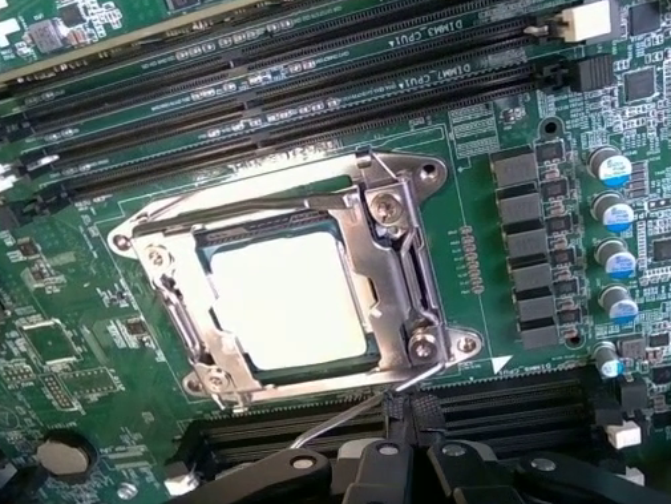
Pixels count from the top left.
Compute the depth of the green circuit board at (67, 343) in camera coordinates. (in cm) 18.6
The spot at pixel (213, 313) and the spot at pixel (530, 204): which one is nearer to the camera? spot at pixel (530, 204)
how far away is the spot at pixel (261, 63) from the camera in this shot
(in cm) 13.1
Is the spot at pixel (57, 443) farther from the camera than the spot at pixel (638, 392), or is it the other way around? spot at pixel (57, 443)
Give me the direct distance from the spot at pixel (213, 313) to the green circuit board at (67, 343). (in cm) 6.2
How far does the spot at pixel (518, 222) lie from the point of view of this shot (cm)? 13.7
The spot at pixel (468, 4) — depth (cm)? 11.4
